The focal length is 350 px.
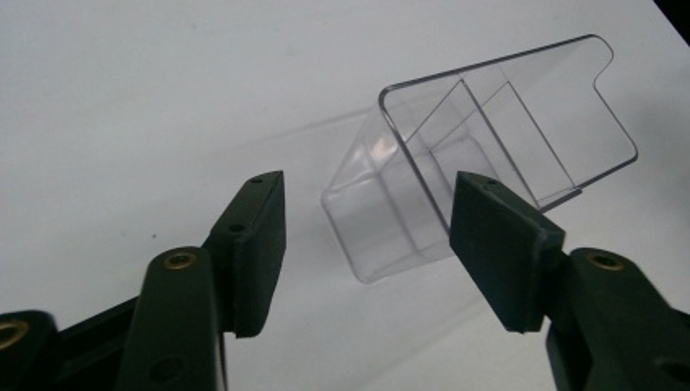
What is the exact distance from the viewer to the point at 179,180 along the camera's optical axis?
19.4 centimetres

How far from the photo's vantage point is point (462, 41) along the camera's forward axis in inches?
11.37

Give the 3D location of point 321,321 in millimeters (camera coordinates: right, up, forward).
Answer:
(-13, -67, 189)

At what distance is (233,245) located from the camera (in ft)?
0.235

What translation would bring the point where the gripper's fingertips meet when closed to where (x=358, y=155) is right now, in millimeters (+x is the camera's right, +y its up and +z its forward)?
(-4, 19, 41)

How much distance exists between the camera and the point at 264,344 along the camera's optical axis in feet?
0.585

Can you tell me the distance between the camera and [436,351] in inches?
7.85

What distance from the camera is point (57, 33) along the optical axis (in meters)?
0.204

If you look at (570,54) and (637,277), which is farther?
(570,54)

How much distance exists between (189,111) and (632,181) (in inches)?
13.34

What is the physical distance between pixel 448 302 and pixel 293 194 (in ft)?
0.368

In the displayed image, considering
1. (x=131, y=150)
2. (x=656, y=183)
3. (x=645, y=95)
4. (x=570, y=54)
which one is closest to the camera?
(x=570, y=54)

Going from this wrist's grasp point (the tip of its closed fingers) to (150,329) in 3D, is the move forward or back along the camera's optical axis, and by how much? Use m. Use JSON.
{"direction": "back", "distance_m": 0.057}

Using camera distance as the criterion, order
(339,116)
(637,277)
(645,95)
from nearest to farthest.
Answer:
(637,277)
(339,116)
(645,95)

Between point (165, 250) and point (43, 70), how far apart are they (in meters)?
0.124

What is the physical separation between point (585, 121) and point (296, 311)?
0.180 metres

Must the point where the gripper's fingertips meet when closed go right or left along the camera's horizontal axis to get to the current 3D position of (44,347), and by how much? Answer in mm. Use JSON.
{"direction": "left", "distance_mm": 56}

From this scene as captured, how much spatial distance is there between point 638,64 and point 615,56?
2.8cm

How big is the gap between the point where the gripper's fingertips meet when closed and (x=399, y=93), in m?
0.043

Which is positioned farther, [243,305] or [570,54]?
[570,54]

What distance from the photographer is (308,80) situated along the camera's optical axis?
0.780ft

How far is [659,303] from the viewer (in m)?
0.061

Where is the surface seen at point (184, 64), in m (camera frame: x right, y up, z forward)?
(-0.100, 0.082, 0.218)

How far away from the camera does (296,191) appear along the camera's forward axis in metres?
0.210

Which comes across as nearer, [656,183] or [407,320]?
[407,320]

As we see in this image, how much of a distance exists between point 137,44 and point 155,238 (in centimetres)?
12.2

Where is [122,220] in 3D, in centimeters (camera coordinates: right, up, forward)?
(-11.4, -1.3, 18.0)
